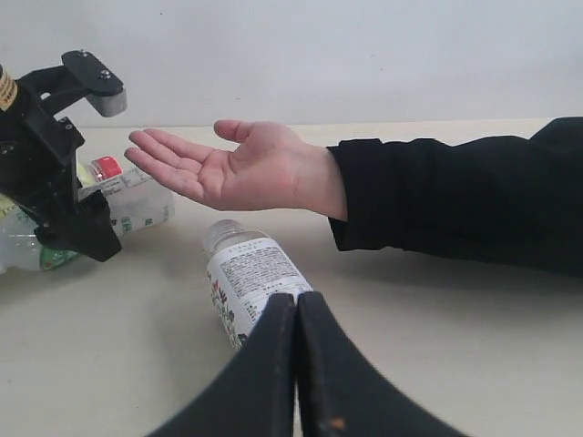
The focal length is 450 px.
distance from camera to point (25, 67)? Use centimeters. 65.5 centimeters.
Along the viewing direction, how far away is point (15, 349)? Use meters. 0.344 meters.
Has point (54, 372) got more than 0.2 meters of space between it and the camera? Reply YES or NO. YES.
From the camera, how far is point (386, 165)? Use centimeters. 33.8 centimeters.
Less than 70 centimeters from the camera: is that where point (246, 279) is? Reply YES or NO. YES.
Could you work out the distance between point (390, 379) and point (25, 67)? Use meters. 0.648 meters.
